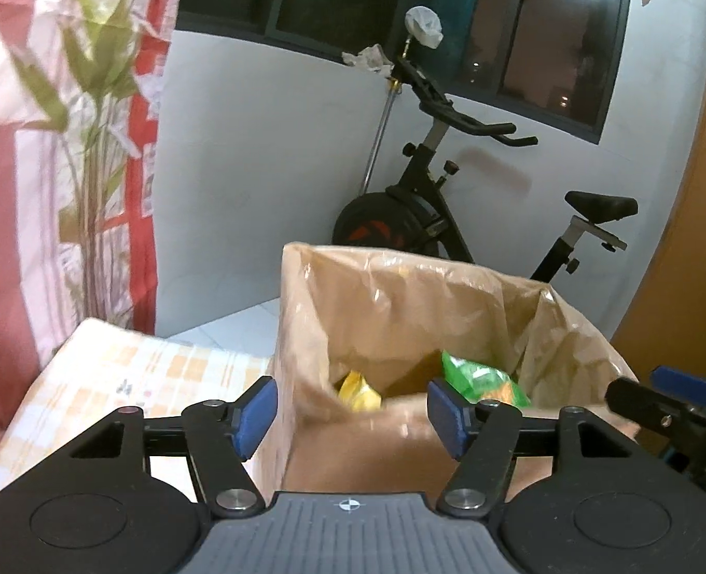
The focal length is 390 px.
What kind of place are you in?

You seem to be in a room in a home, with pale walls, dark windows and a patterned curtain.

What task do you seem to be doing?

Apparently putting in or taking out snack packets

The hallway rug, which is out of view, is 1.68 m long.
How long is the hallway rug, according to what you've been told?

1.68 m

distance camera the spot at (313, 33)
Give it in cm.

The spot at (313, 33) sits about 126.6 cm away.

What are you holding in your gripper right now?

Nothing, it looks empty

